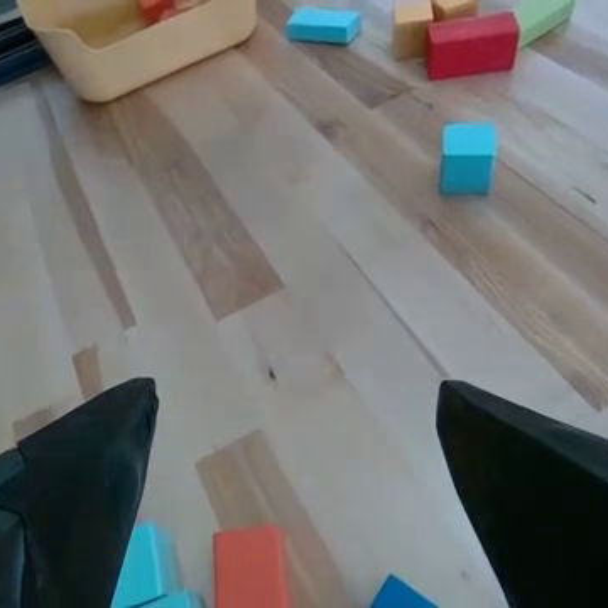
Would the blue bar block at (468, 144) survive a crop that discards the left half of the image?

yes

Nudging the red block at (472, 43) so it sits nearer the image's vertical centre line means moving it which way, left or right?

left

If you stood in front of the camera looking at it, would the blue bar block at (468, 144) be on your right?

no

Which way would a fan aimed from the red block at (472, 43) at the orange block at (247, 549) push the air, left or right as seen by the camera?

left

